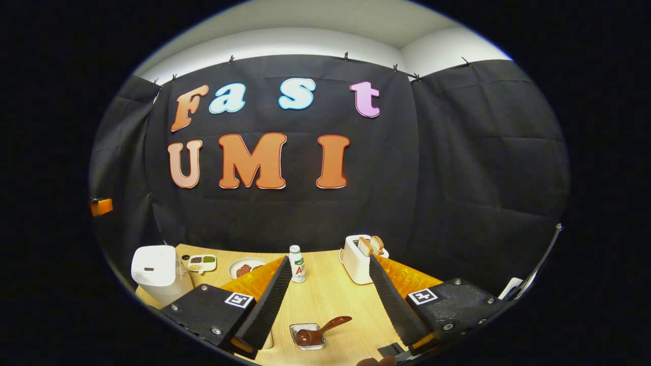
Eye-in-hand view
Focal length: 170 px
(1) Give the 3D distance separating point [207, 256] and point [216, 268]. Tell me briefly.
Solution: Point [207, 256] and point [216, 268] sit about 11.6 cm from each other.
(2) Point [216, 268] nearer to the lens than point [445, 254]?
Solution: Yes.
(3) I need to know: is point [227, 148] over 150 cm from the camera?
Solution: No.
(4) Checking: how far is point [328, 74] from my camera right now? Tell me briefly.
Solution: Measured from the camera, point [328, 74] is 76.2 cm away.
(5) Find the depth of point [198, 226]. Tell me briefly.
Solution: The distance from the camera to point [198, 226] is 74.9 cm.
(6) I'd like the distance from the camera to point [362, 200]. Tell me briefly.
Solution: From where the picture was taken, point [362, 200] is about 90.5 cm away.
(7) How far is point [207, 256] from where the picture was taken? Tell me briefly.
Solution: The distance between the lens and point [207, 256] is 59.4 cm.
